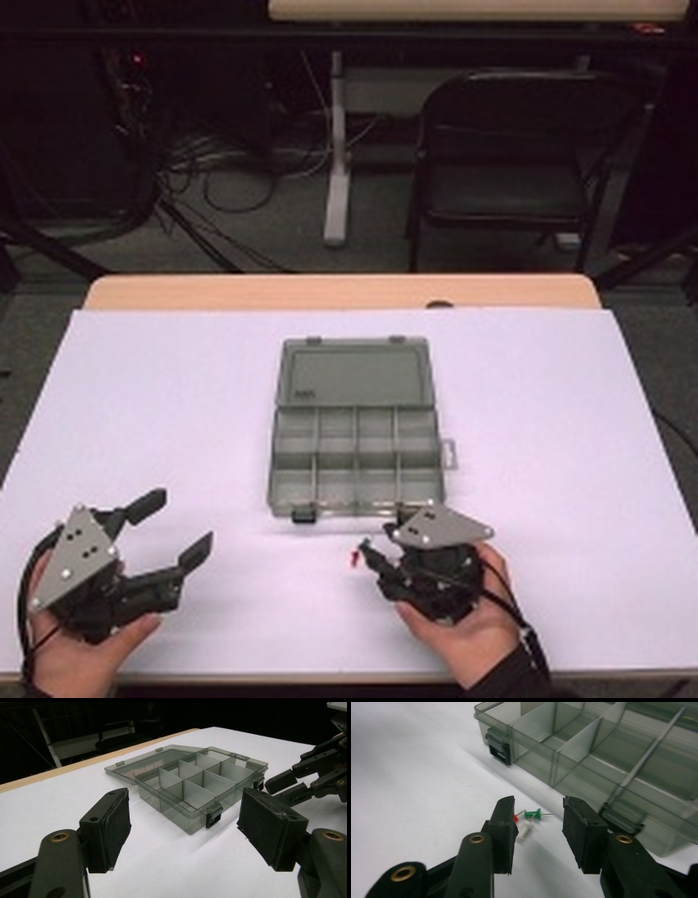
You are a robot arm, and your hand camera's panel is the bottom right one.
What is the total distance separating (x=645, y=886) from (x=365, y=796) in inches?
8.18

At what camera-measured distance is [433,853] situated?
126 mm

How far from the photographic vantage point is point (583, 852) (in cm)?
6.8

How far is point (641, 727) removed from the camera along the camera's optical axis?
7.76 inches

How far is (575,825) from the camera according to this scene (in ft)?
0.250

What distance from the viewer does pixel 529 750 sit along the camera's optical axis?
5.65 inches

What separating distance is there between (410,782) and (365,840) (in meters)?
0.059

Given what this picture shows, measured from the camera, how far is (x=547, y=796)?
0.510 ft

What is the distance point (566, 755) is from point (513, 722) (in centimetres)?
5.2

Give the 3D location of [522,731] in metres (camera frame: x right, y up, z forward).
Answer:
(-0.002, 0.063, 0.163)

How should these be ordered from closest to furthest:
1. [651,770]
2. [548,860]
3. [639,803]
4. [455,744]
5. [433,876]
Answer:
1. [433,876]
2. [639,803]
3. [548,860]
4. [651,770]
5. [455,744]

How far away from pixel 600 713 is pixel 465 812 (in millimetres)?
199

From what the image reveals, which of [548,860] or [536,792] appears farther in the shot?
[536,792]

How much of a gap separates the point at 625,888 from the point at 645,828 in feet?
0.256

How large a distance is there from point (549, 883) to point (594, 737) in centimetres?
13.5

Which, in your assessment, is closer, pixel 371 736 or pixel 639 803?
pixel 639 803

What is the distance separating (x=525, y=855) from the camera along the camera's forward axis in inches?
4.91

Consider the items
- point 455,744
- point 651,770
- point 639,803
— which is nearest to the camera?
point 639,803

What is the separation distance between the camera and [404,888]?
0.049 m

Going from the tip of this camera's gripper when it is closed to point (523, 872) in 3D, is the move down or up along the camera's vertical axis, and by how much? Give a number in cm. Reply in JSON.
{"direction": "down", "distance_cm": 4.2}

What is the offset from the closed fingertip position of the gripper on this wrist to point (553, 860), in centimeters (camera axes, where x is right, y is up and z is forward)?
(1.1, -3.5, 1.0)

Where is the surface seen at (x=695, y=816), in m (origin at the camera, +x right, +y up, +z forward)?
(0.120, -0.012, 0.124)

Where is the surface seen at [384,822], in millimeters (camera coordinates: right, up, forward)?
(-112, -18, 141)

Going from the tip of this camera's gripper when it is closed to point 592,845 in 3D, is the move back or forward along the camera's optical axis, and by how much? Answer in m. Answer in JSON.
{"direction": "back", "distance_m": 0.046}

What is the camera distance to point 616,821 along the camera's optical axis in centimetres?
11.4

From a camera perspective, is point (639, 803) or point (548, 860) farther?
point (548, 860)

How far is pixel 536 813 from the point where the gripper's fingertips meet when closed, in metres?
0.025
